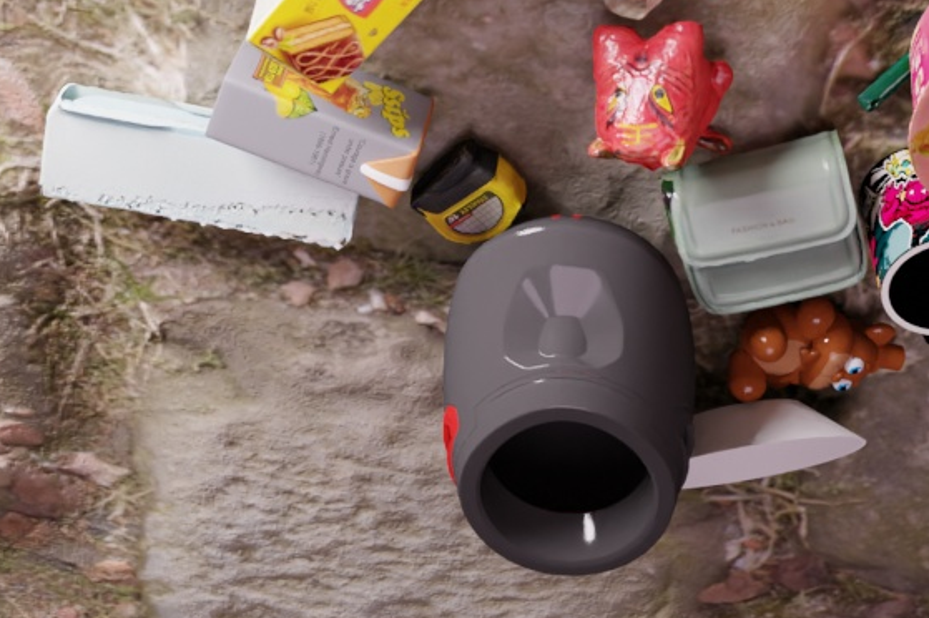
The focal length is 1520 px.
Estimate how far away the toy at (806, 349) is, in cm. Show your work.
Edges: (727, 370), (906, 352)
Actual size ≈ 12.7 cm
Apparent size = √((906 - 727)² + (370 - 352)²) = 180 px
Distance = focal length × actual size / apparent size = 1520 × 12.7 / 180 = 107.2 cm
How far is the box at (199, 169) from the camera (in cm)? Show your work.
Edges: (41, 141), (358, 198)
Actual size ≈ 20.7 cm
Apparent size = √((358 - 41)² + (198 - 141)²) = 322 px
Distance = focal length × actual size / apparent size = 1520 × 20.7 / 322 = 97.7 cm
